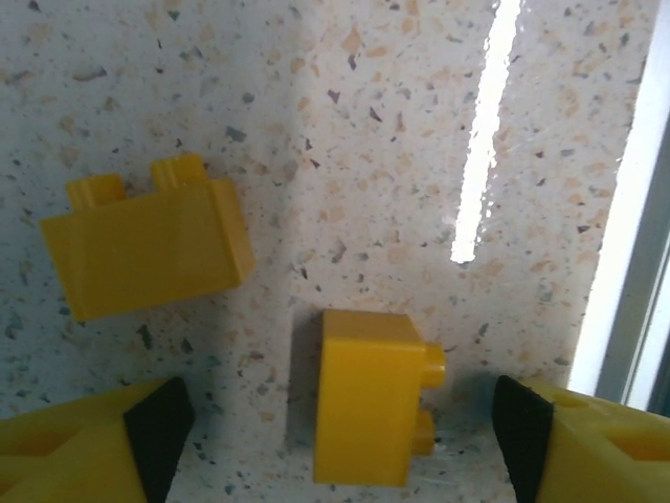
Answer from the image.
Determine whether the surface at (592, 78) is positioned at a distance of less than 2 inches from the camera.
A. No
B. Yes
A
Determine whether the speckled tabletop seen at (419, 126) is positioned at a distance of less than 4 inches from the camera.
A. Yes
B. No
A
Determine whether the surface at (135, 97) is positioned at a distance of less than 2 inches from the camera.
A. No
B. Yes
A
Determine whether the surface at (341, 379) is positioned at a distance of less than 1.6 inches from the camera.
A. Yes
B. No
B
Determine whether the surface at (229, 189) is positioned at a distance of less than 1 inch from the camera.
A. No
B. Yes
A
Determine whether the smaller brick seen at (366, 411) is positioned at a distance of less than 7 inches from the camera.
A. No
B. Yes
B
